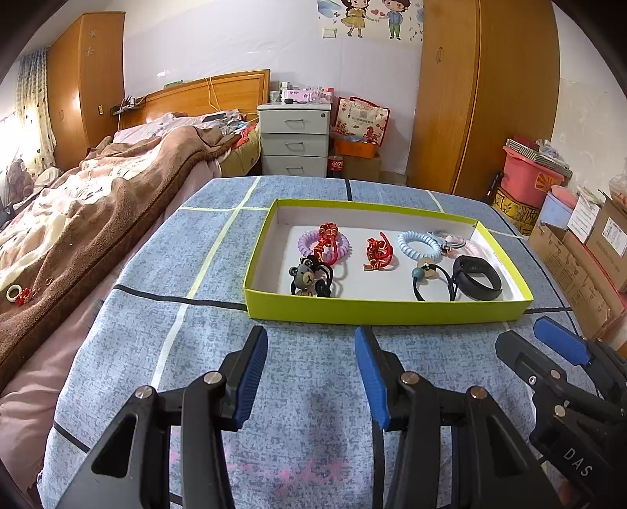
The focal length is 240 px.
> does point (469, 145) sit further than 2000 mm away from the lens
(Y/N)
N
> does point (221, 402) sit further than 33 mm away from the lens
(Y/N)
Y
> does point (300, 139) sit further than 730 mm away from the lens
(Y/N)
Y
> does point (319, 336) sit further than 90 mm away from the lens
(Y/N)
Y
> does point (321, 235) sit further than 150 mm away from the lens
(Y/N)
Y
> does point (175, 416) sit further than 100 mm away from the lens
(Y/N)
N
